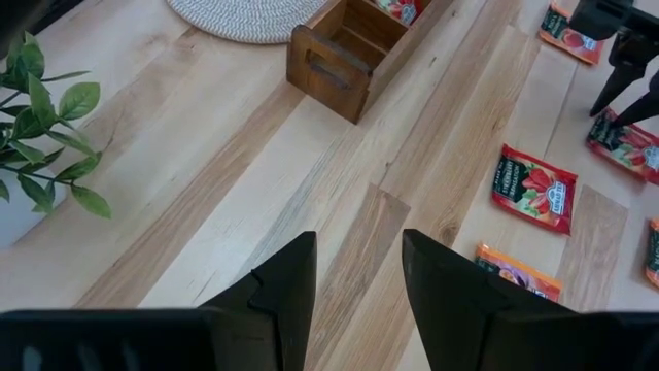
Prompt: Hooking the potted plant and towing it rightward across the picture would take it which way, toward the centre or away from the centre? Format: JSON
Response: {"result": "toward the centre"}

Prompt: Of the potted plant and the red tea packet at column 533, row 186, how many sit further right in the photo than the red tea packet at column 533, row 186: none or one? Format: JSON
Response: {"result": "none"}

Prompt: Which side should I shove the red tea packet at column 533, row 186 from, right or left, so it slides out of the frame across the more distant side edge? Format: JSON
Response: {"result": "right"}

